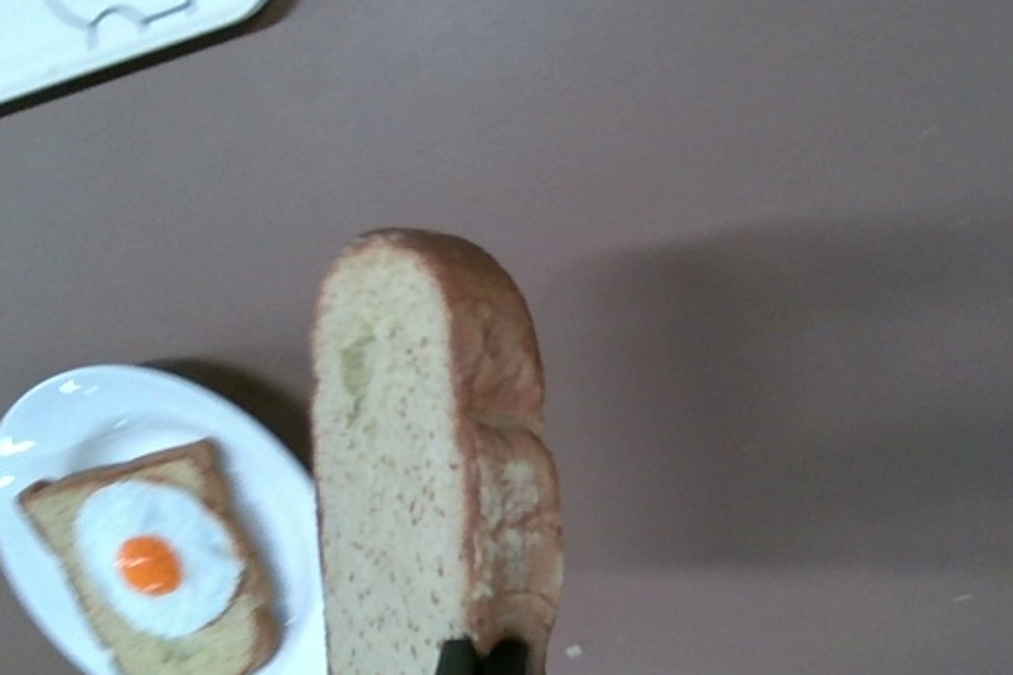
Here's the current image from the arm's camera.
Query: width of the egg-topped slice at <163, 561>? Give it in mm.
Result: Somewhere near 91 millimeters.
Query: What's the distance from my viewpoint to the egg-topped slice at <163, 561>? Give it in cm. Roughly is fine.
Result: The depth is 41 centimeters.
